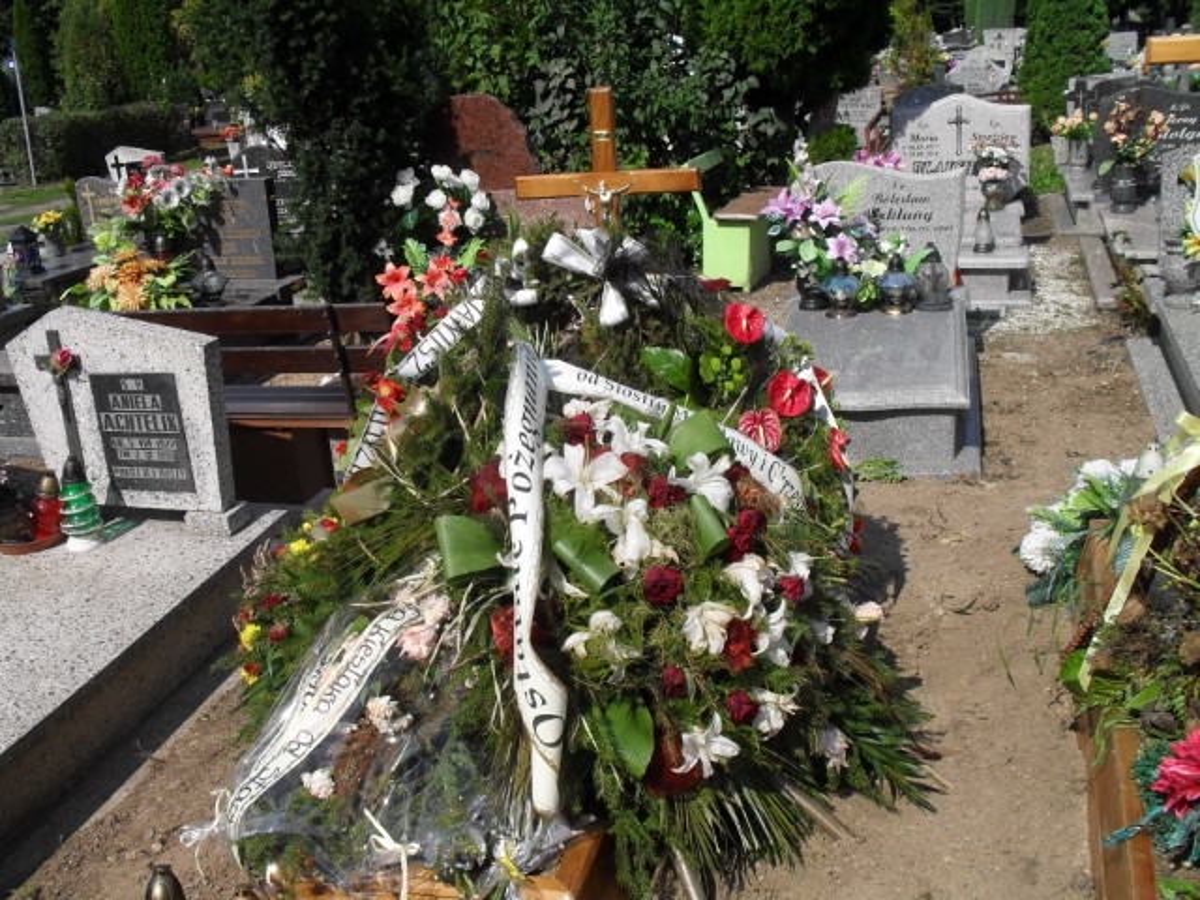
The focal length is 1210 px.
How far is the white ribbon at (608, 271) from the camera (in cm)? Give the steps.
Endpoints: (554, 233), (629, 318)
Physical size: about 31.9 cm
Apparent size = sqrt((629 - 554)^2 + (318 - 233)^2) = 113 px
Depth = focal length * physical size / apparent size = 1210 * 31.9 / 113 = 341.6 cm
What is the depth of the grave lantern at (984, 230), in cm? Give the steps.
Endpoints: (984, 207), (984, 253)
Physical size: about 27.2 cm
Apparent size = 253 - 207 = 46 px
Depth = focal length * physical size / apparent size = 1210 * 27.2 / 46 = 715.5 cm
